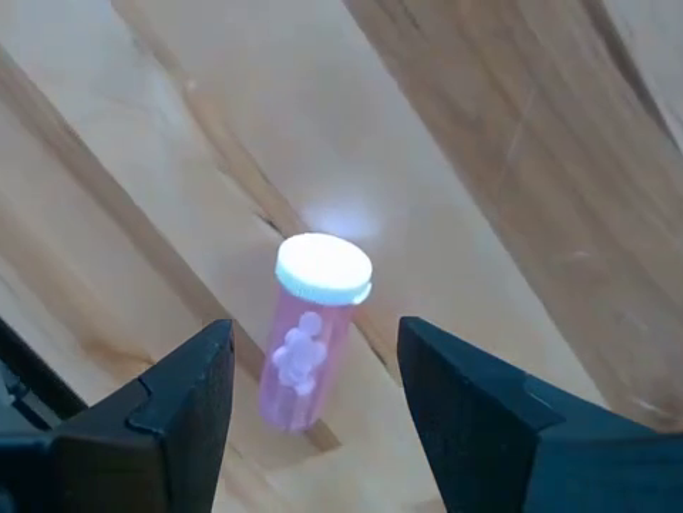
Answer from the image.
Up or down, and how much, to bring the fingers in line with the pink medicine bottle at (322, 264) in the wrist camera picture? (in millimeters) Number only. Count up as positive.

+7

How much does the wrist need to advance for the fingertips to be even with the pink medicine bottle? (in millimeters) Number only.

28

